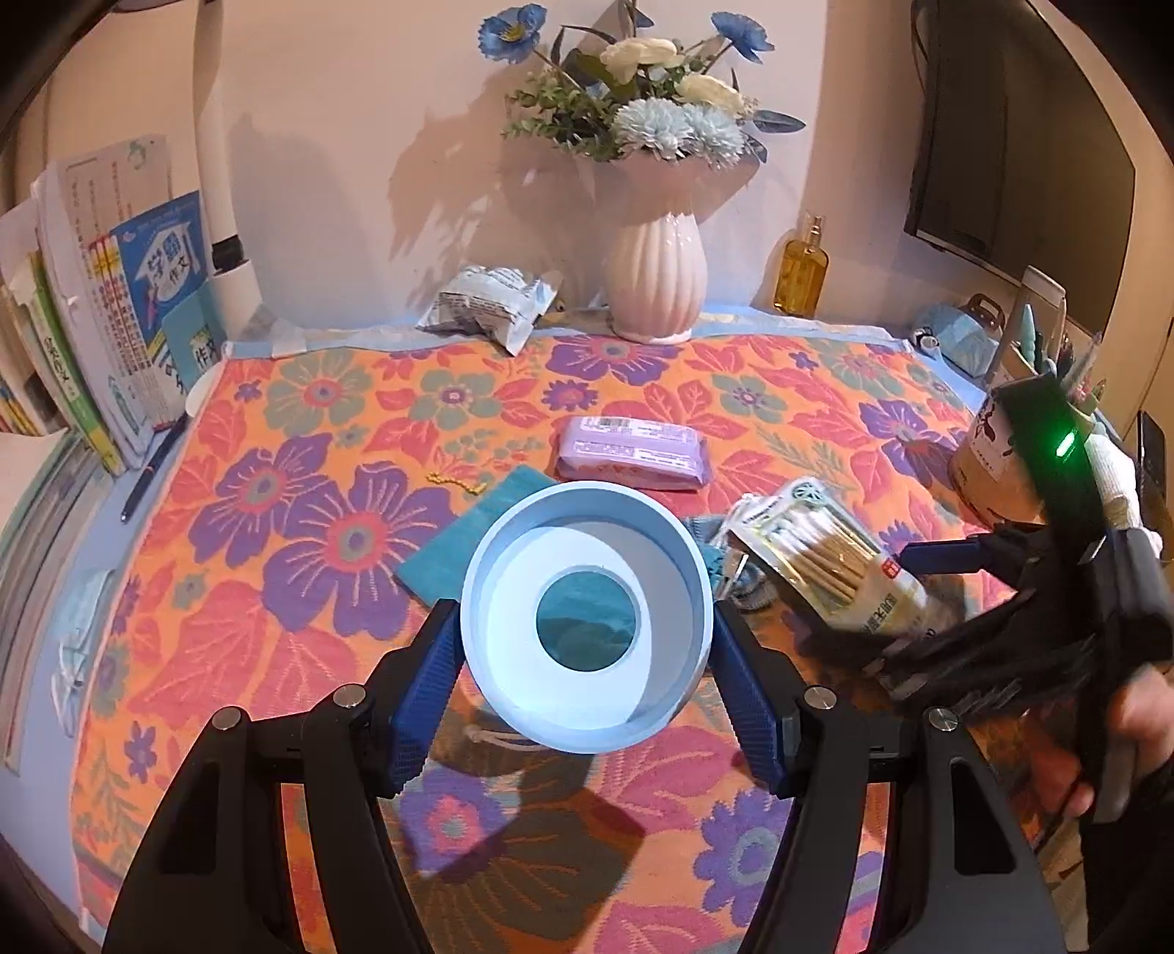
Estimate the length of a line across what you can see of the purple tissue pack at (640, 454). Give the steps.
Actual span ≈ 8.5 cm
Endpoints: (558, 443), (708, 463)
Span in pixels = √((708 − 558)² + (463 − 443)²) = 151 px
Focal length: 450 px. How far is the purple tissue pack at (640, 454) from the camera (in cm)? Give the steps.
Depth = focal length × actual span ÷ span in pixels = 450 × 8.5 ÷ 151 = 25.3 cm
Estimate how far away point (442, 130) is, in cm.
30.7
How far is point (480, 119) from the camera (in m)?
0.31
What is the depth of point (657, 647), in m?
0.12
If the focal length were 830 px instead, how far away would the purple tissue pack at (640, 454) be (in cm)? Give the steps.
Depth = focal length × actual span ÷ span in pixels = 830 × 8.5 ÷ 151 = 46.7 cm
